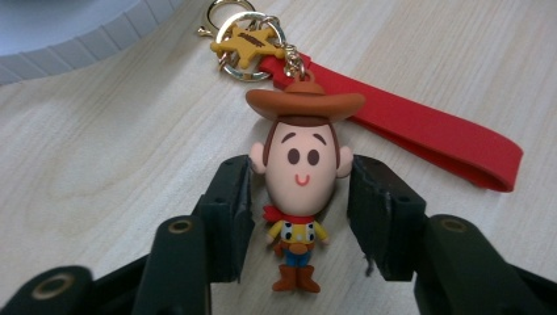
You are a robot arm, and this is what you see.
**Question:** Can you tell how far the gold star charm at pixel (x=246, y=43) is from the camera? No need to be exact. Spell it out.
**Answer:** One hundred fifteen millimetres.

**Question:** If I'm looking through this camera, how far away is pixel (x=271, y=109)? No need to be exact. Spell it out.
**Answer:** Seventy-nine millimetres.

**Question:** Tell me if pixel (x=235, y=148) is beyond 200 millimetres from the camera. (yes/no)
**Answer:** No.

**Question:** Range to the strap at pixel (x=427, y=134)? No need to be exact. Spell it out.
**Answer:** One hundred seven millimetres.

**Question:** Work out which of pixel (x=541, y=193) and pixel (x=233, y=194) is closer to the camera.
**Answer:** Pixel (x=233, y=194).

